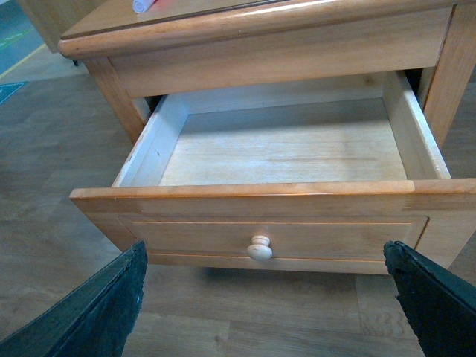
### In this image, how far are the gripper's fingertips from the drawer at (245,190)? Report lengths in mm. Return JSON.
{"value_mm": 153}

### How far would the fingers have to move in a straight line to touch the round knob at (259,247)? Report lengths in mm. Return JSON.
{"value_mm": 193}

